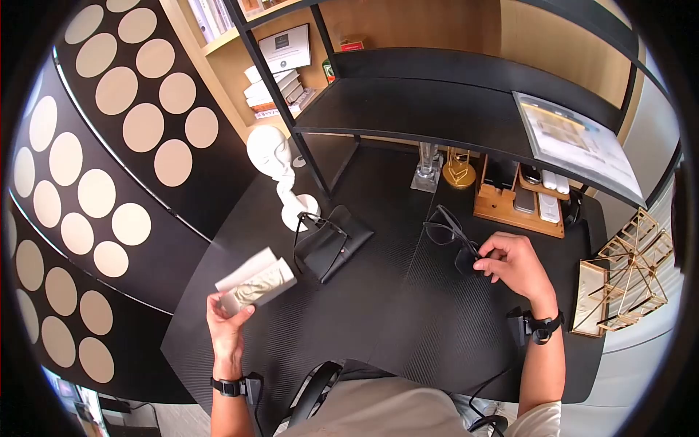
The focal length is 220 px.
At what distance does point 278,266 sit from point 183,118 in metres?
0.58

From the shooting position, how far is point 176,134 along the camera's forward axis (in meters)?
0.51

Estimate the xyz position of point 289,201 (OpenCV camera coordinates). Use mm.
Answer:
(-143, -39, 520)

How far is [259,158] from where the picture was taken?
0.41 meters

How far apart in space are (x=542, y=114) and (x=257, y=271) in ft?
2.20

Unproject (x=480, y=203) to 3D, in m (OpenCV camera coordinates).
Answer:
(0.322, -0.037, 0.483)

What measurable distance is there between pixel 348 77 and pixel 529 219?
583 mm

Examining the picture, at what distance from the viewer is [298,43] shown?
2.428 ft

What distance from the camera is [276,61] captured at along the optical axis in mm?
822

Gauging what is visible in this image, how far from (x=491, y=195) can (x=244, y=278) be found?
606mm

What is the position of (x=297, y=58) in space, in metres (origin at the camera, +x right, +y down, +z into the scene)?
(-0.228, -0.706, 0.781)

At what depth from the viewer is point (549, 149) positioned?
22.3 cm

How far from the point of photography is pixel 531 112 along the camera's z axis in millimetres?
281

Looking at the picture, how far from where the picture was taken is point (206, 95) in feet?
1.91

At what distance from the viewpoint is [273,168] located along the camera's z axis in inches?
17.40

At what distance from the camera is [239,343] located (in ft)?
1.12
